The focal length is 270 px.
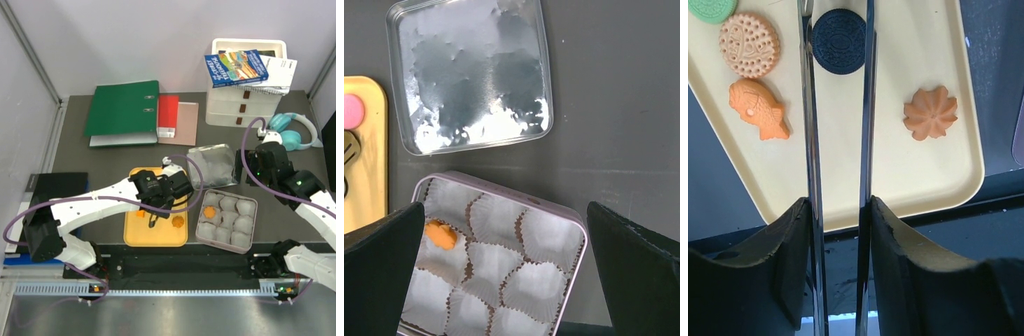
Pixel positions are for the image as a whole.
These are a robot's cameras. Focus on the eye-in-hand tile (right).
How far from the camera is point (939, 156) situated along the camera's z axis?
24.9 cm

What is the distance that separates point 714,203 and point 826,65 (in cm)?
20.4

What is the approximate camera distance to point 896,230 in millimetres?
97

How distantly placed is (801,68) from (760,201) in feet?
0.482

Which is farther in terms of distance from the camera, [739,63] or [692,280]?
[739,63]

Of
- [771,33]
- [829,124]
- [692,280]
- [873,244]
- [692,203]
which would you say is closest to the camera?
[692,280]

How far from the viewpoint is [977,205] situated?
0.277 metres

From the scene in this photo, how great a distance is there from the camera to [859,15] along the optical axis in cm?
19.5

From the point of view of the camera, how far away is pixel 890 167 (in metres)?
0.259

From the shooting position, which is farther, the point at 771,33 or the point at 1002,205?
the point at 1002,205

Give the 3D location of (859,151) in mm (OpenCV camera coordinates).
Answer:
(3, -15, 254)

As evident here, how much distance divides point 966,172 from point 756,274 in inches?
9.20

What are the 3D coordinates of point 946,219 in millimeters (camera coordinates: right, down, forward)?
(91, 53, 282)

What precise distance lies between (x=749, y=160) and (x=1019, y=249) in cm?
28.5

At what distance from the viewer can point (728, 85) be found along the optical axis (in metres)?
0.235

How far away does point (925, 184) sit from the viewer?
26.3 centimetres

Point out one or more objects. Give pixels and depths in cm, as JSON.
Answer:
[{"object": "black cookie", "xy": [839, 40], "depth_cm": 20.2}]

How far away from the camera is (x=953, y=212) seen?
0.280m
